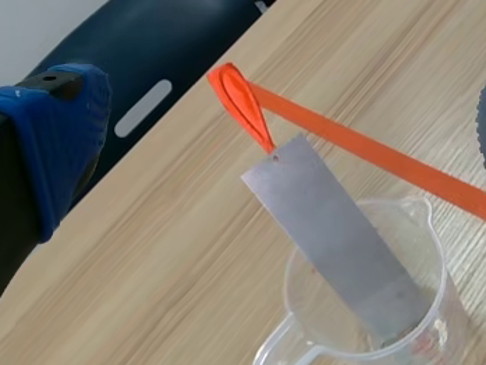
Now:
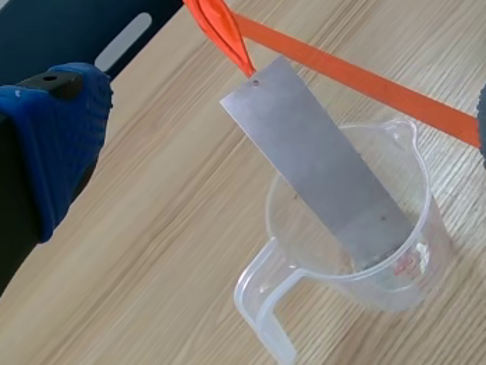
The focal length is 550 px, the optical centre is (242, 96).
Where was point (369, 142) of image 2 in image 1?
[386, 218]
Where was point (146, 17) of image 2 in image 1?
[167, 84]
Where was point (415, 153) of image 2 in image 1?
[430, 230]
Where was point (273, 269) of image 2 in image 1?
[291, 345]
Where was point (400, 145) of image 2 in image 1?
[415, 221]
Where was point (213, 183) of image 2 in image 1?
[230, 253]
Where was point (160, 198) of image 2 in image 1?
[177, 267]
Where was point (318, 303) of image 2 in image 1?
out of view
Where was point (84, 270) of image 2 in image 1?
[99, 339]
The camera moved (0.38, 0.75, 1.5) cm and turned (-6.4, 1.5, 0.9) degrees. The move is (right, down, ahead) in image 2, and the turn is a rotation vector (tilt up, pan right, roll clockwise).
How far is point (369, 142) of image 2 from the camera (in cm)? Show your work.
In image 1: (386, 218)
Lens distortion: small
Without the rotation = (386, 218) rotated by (6.4, -1.5, -0.9) degrees = (370, 152)
Shift in y = 152 - 142 = 10 px
Pixels from centre = 152 - 96 = 56 px
Depth = (focal length · move down - pixels from centre · move ahead) / shift = (550 · 0.75 - 56 · 1.5) / 10 = (412.5 - 84) / 10 = 328.5 / 10 = 32.9 cm
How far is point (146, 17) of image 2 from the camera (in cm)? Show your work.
In image 1: (167, 84)
Lens distortion: small
Without the rotation = (167, 84) rotated by (6.4, -1.5, -0.9) degrees = (151, 23)
Shift in y = 23 - 17 = 6 px, too small to triangulate
Estimated depth ≈ 81.7 cm
